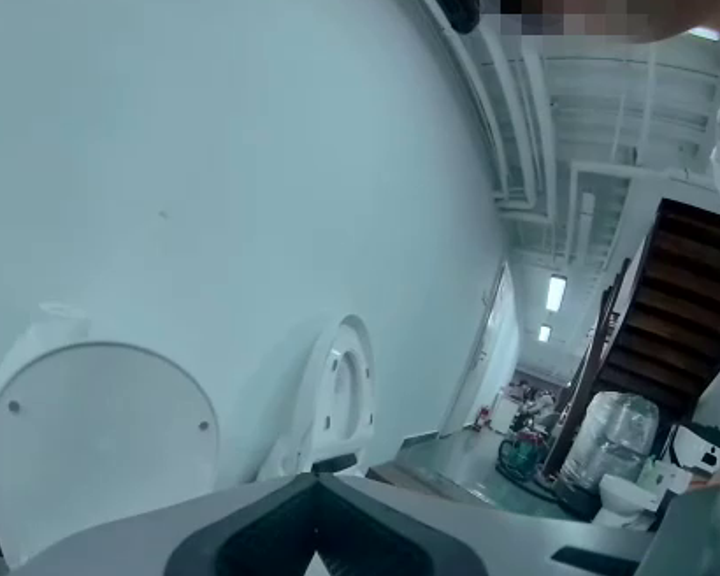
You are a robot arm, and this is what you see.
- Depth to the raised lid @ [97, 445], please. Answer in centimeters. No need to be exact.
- 21 cm
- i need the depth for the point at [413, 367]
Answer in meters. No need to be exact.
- 1.60 m
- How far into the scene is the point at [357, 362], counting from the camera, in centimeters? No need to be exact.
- 95 cm
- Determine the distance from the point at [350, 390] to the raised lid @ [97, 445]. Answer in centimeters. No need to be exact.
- 85 cm
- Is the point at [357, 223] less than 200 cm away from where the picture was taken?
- yes
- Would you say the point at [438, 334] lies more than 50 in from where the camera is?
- yes
